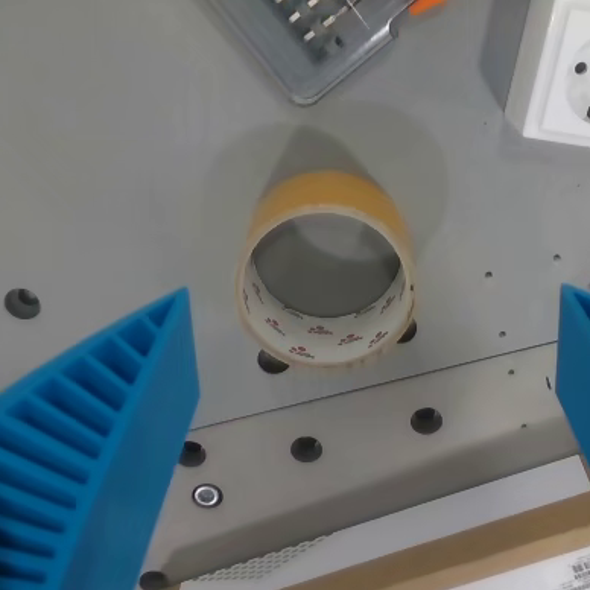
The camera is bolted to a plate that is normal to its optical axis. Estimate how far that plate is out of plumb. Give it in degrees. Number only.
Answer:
64
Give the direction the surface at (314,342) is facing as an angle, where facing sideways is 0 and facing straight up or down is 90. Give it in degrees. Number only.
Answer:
2
